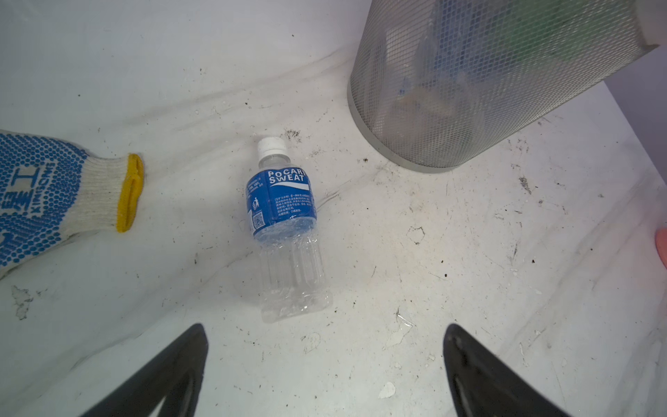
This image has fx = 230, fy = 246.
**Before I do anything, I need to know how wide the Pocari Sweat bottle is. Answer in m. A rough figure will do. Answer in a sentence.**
From the image, the width of the Pocari Sweat bottle is estimated at 0.06m.

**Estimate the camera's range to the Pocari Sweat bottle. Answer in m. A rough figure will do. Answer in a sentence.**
Measured from the camera, the Pocari Sweat bottle is 0.20m away.

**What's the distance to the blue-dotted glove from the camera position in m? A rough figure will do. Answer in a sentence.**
Measured from the camera, the blue-dotted glove is 0.22m away.

